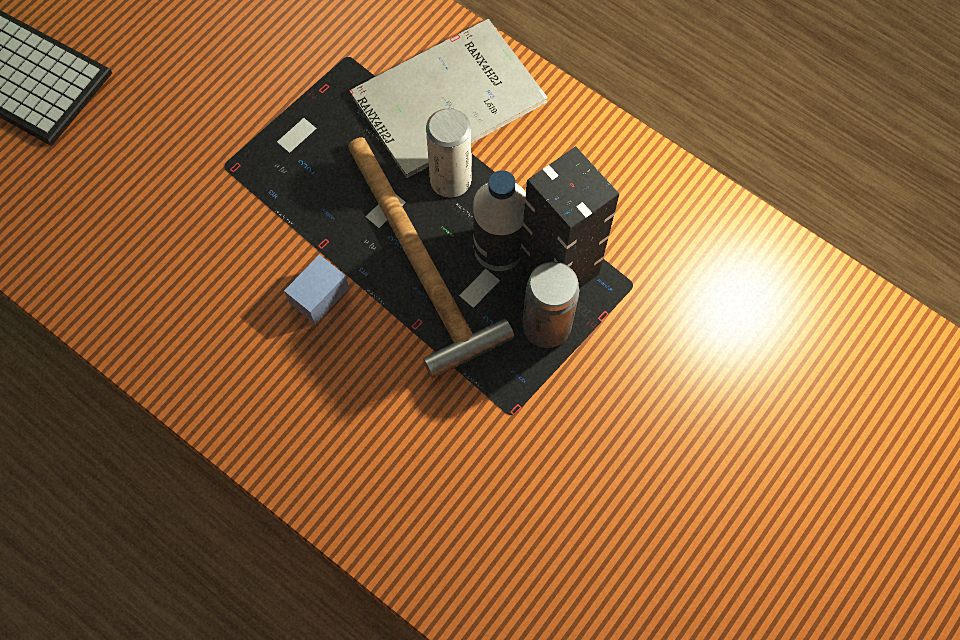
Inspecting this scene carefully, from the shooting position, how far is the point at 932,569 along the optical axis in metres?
1.257

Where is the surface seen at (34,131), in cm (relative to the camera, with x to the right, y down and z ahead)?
(-57.7, -24.4, 144.5)

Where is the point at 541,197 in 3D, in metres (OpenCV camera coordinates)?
(0.066, -0.131, 1.191)

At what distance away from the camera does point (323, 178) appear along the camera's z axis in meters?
1.436

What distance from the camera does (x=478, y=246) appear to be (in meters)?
1.353

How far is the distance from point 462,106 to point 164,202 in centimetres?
40.3

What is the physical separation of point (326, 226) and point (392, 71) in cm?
23.6

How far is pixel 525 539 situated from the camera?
126.8 centimetres

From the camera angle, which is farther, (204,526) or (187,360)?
(204,526)

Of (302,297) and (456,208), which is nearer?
(302,297)

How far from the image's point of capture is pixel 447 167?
1.349 meters

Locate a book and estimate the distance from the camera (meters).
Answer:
(443, 81), 1.476 meters

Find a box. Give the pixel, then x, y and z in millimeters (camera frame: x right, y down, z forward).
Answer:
[568,216], at (93, -109, 1179)

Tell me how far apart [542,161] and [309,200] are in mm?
304

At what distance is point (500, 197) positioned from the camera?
124.4 centimetres

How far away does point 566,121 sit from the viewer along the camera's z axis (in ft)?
4.822

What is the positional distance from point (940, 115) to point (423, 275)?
4.435 feet

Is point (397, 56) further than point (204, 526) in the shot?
No

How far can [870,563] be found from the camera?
126.0 centimetres
